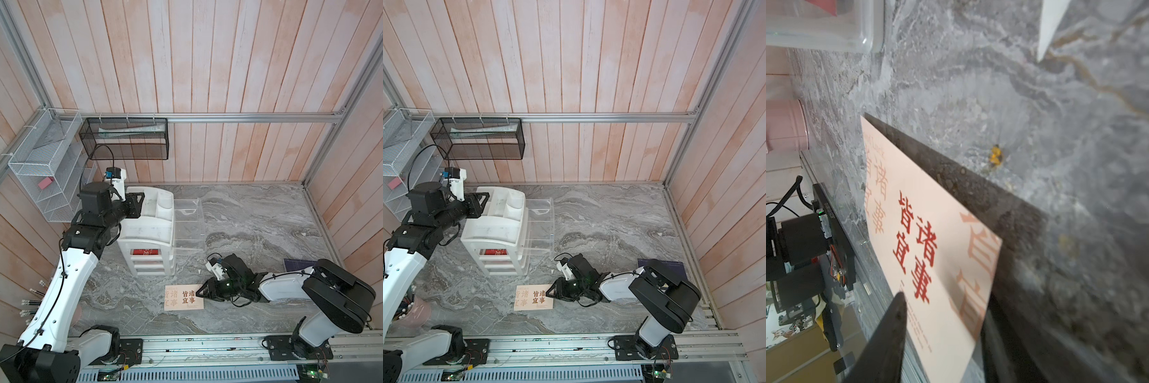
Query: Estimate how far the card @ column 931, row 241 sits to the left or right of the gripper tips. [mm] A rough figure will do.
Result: 7mm to the left
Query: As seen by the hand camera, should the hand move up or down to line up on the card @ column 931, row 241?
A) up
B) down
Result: A) up
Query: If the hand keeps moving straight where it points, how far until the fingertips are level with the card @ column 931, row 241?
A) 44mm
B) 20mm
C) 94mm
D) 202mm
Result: B) 20mm
